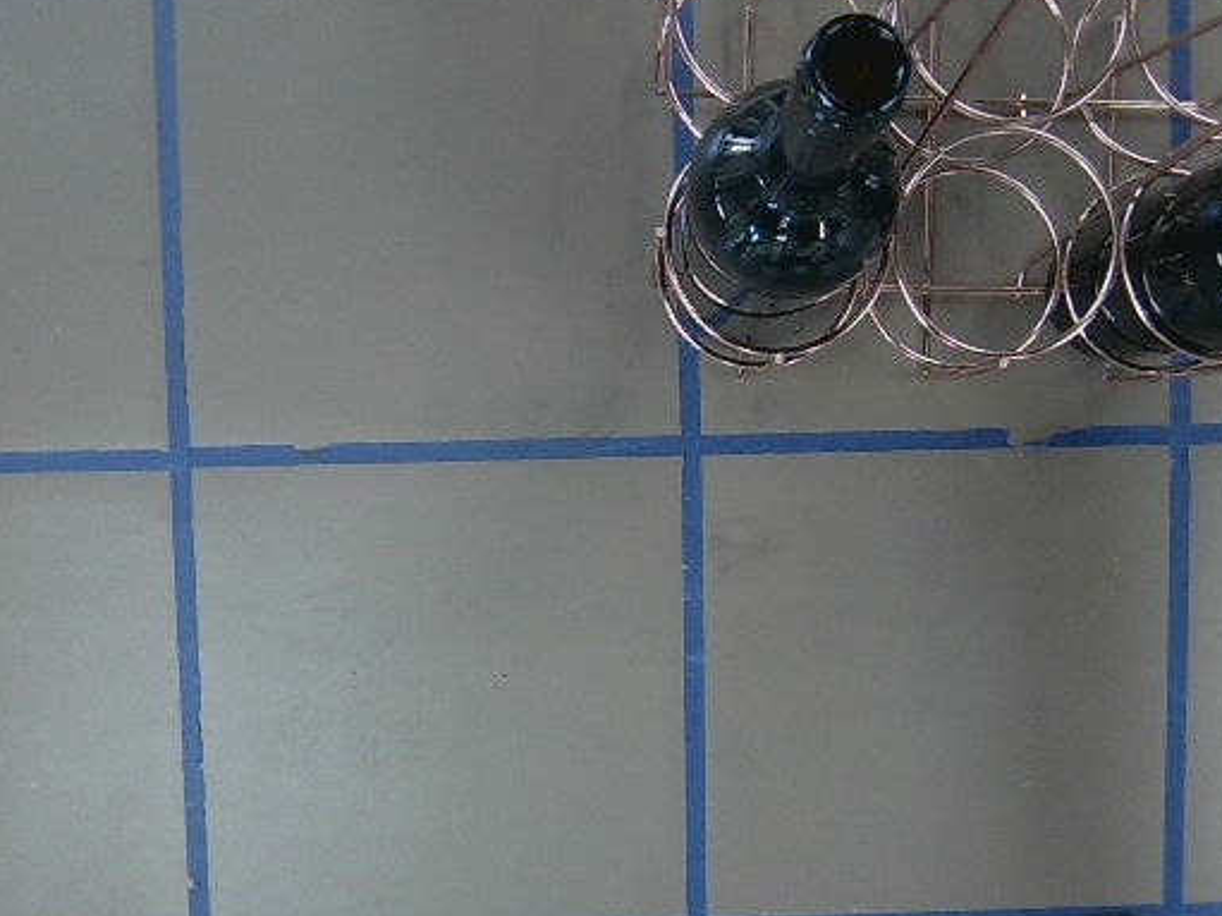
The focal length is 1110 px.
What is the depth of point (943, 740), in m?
0.543
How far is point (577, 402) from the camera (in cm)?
52.9
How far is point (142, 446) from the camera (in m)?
0.526
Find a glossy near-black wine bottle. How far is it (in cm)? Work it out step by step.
Position in the image: (795, 168)
Endpoints: (752, 92), (881, 246)
Size in the image = √((881 - 752)² + (246 - 92)²) = 201 px
Real size ≈ 6.5 cm
Depth = focal length · real size / size in the image = 1110 · 6.5 / 201 = 35.9 cm
